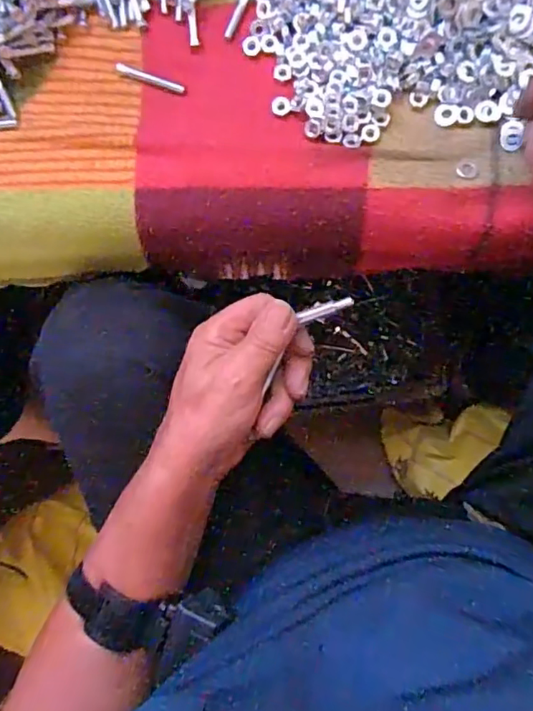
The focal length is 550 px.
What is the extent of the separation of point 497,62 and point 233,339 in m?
0.286

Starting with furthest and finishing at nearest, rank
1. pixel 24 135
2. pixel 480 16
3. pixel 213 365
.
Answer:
pixel 24 135 > pixel 480 16 > pixel 213 365

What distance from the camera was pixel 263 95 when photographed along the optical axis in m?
0.428

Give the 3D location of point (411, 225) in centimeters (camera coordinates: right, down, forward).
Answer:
(11.2, -10.1, 42.4)

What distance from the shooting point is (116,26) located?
0.440 metres

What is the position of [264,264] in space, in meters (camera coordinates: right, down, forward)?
(-0.002, -0.077, 0.466)

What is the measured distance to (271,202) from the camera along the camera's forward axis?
43.1 cm

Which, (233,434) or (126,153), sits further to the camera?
(126,153)

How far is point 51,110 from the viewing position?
44.6 cm

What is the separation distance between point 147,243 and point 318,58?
0.642 ft

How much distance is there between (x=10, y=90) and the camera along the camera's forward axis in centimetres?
44.5

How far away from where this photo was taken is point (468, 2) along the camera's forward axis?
0.395m

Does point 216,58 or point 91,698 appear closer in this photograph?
point 91,698

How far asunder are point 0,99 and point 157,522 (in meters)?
0.359

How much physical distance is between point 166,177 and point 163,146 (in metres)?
0.024

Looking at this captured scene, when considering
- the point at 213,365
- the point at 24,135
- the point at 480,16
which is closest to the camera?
the point at 213,365

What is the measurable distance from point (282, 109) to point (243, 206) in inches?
3.10

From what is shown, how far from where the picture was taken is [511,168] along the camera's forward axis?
0.409 metres

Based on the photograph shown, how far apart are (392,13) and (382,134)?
0.271ft

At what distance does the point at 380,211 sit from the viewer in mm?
416

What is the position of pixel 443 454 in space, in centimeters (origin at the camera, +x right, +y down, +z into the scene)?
(24.0, 13.4, 74.1)

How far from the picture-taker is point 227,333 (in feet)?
1.189

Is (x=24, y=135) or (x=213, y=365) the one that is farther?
(x=24, y=135)
